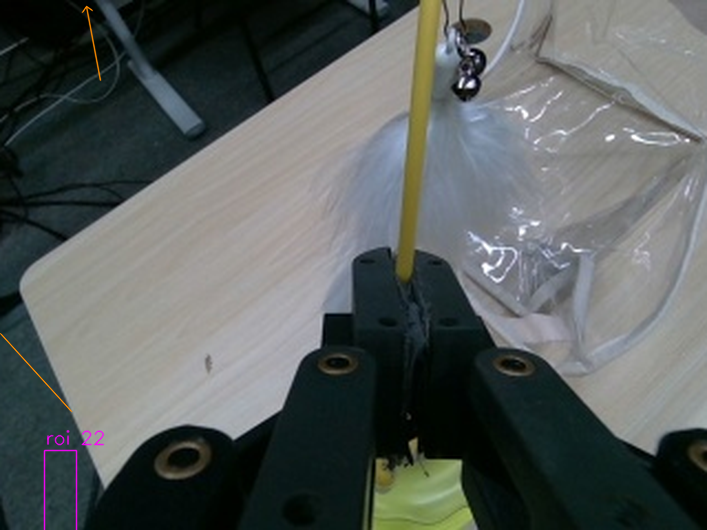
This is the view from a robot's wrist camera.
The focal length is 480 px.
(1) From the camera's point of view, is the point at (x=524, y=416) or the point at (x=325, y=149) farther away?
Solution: point at (x=325, y=149)
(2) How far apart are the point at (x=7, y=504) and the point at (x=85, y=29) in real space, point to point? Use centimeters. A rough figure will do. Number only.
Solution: 165
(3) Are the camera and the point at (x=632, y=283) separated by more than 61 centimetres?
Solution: nope
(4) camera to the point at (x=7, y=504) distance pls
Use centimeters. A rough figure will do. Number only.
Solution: 99
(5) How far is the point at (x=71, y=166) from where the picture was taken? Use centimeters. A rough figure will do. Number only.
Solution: 152
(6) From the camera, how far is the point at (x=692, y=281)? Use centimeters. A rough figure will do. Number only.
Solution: 36
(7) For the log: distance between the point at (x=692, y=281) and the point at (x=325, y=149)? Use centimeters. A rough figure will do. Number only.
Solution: 34
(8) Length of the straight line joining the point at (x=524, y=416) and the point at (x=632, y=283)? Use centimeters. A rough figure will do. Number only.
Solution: 36
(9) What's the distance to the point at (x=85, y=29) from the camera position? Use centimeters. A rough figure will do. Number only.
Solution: 182
